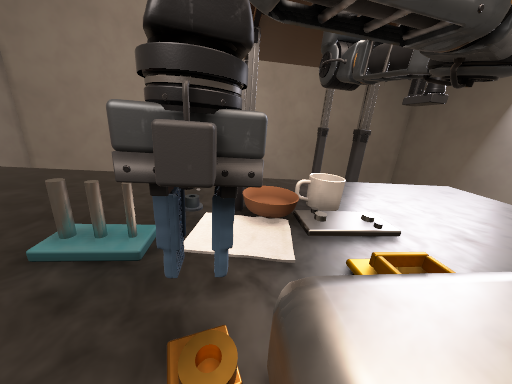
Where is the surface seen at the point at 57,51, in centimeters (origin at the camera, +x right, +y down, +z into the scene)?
(-169.7, -120.1, 175.2)

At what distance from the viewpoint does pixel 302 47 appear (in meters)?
0.946

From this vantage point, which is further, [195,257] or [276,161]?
[276,161]

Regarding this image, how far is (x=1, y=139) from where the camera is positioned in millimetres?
1738

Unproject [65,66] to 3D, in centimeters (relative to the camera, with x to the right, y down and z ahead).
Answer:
(-166.5, -109.7, 179.1)

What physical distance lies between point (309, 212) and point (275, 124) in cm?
184.9

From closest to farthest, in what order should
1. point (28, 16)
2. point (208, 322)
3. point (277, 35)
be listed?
point (208, 322), point (277, 35), point (28, 16)

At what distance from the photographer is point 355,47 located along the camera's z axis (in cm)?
49.7

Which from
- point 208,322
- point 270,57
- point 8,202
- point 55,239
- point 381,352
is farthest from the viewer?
point 270,57

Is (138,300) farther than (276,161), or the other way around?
(276,161)

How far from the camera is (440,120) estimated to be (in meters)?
1.954

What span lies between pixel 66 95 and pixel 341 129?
8.840 feet

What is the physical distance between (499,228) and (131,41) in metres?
2.541

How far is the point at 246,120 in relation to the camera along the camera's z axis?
0.127m

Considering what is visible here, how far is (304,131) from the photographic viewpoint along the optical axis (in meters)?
2.213

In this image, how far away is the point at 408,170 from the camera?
2283 millimetres

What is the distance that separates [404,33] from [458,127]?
231.6cm

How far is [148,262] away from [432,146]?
8.613ft

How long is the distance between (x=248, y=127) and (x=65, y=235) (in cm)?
33.2

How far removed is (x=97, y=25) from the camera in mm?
1728

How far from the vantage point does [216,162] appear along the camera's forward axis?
0.134 m

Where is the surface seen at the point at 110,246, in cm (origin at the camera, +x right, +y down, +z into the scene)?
(-20.4, 7.6, 28.7)

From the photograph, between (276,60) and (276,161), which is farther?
(276,161)
